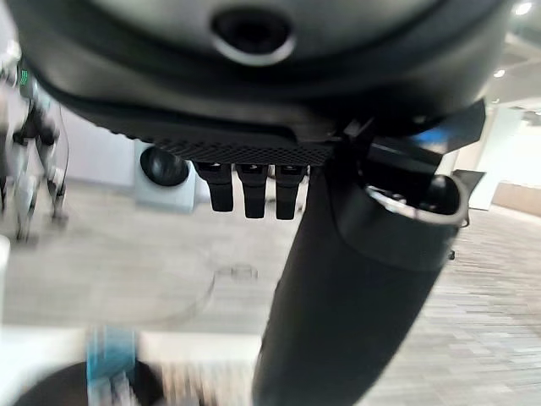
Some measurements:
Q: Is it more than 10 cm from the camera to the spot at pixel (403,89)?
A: No.
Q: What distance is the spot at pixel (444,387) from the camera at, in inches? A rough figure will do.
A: 36 in.
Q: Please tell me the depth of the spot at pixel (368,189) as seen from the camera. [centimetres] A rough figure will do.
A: 6 cm.
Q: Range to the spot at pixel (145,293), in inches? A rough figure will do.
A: 45 in.
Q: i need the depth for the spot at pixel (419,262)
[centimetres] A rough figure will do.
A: 6 cm.
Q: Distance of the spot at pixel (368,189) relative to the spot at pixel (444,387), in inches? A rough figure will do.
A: 48 in.
